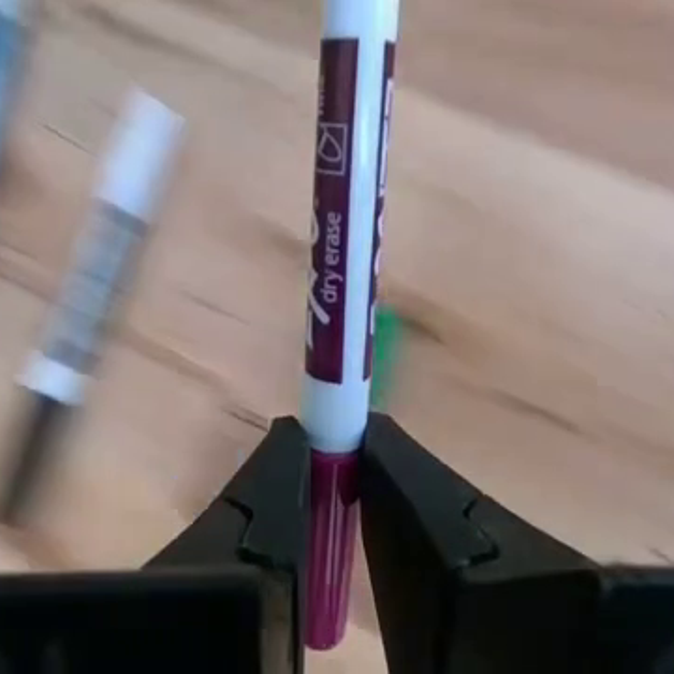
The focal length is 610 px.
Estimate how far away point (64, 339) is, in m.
0.189
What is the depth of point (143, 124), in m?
0.173
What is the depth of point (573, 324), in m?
0.145
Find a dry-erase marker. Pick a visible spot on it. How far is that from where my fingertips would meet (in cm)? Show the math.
Where the fingertips would meet: at (337, 441), depth ~ 10.9 cm
Dry-erase marker: at (145, 143), depth ~ 17.2 cm
Ahead = object depth - fingertip depth = 17.2 - 10.9 = 6.3 cm
Right of the fingertips ~ -4.9 cm
Down from the fingertips ~ -7.4 cm
Straight-line distance = sqrt(ahead**2 + right**2 + down**2) = sqrt(6.3**2 + (-4.9)**2 + (-7.4)**2) = 10.9 cm
